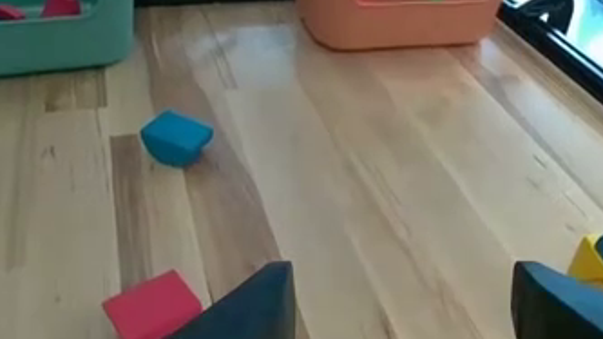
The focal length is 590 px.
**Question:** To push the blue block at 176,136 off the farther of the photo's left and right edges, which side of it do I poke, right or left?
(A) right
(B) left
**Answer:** B

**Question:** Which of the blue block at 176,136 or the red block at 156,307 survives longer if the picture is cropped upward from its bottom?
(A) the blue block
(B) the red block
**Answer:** A

